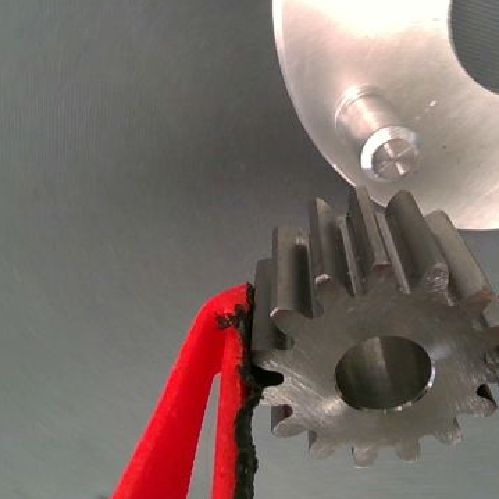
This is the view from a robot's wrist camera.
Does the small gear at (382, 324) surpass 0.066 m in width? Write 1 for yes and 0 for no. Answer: 0
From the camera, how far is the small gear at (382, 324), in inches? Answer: approximately 3.1 in
